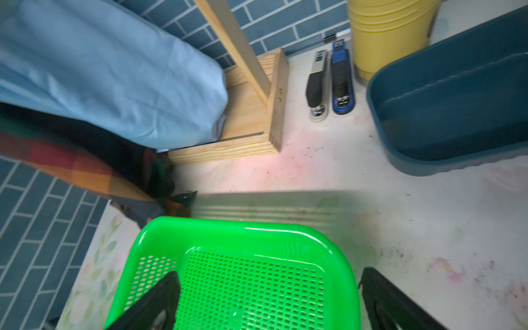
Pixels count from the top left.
forward TCP travel left to the green basket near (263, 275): 5.6 in
Camera frame vertical offset sign from the gripper axis for the dark blue tray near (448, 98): up
remaining gripper advance to the dark blue tray: 9.5 in
the dark blue tray left or right of hand: right
